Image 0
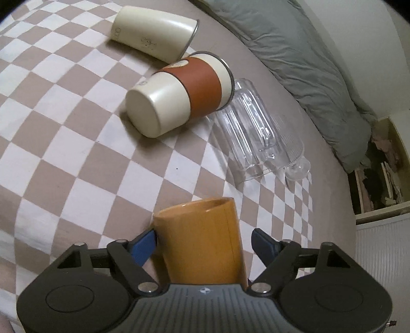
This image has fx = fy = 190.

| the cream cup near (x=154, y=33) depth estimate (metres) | 0.171 |
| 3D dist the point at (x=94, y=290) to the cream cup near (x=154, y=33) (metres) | 0.256 |
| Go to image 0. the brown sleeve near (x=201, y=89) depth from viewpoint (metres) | 0.173 |
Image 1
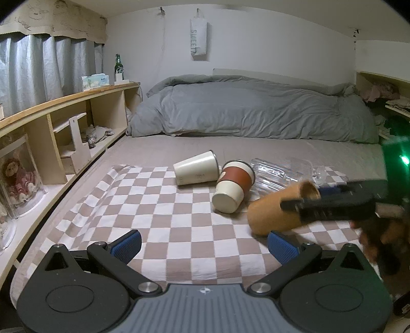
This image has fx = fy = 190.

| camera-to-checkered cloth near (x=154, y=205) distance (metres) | 0.421 |
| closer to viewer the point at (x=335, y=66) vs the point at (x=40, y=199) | point at (x=40, y=199) |
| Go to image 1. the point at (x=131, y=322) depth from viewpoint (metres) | 0.042 |
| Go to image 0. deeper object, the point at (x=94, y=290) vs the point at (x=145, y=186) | point at (x=145, y=186) |
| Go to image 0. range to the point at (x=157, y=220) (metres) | 0.132 |
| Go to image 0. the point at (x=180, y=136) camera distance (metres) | 0.226 |
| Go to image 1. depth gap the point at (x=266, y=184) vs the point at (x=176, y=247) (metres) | 0.129 |
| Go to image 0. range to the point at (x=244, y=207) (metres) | 0.271 |
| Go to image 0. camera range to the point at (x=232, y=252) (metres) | 0.127 |
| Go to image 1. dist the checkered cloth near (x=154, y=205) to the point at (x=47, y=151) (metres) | 0.431 |
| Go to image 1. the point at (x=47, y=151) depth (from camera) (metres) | 0.457 |
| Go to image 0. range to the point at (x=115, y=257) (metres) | 0.082 |
